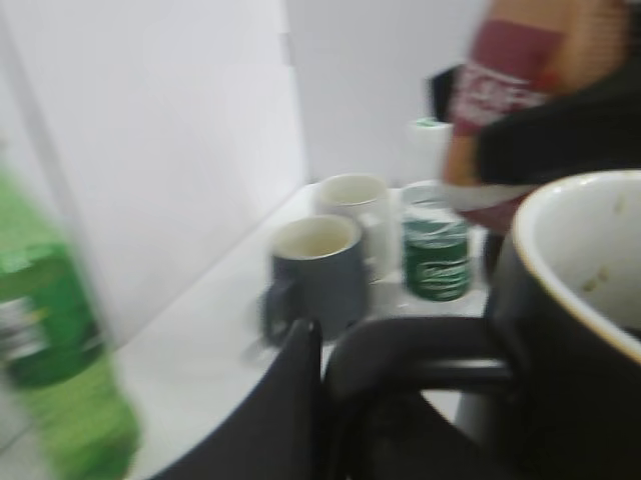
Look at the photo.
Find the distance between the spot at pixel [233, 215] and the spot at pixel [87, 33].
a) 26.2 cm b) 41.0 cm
a)
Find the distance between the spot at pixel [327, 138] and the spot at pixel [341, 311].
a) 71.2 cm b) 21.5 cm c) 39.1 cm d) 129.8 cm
c)
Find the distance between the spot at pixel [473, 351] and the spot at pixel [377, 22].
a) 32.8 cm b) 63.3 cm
b)
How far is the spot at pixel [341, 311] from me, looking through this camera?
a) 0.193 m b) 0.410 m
b)
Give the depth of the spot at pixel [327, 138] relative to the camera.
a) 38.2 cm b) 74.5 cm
b)
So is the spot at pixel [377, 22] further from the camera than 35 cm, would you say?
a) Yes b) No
a)
